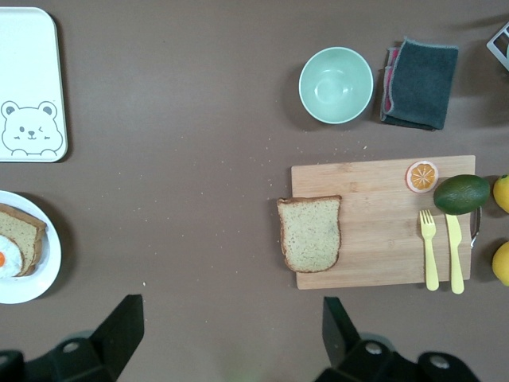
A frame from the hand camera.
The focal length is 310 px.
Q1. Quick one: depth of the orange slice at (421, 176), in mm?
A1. Around 547 mm.

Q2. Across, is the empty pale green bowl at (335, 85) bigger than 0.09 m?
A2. yes

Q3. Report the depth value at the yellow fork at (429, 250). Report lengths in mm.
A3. That's 568 mm.

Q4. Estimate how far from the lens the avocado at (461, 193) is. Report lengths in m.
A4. I'd estimate 0.498 m.

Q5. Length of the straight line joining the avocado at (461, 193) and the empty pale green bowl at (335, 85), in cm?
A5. It comes to 27.4 cm.

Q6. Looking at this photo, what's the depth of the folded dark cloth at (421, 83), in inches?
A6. Its depth is about 20.6 in.

